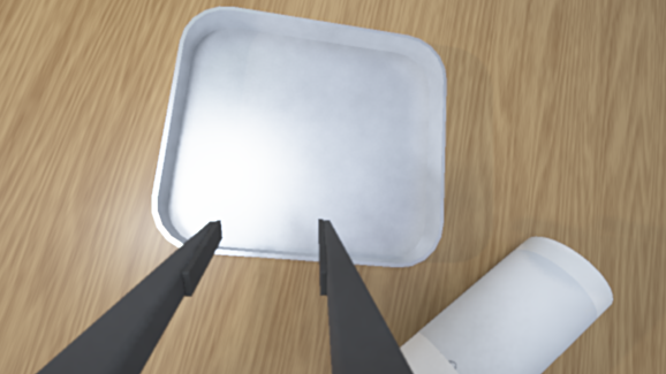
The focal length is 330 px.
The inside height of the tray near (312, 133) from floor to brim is 2.2 cm.
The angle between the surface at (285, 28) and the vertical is 0°.
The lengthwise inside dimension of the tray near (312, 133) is 18.4 cm.
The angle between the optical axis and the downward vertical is 11°.
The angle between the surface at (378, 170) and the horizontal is 0°.
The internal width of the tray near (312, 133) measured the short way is 16.1 cm.
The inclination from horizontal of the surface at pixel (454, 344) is 53°.
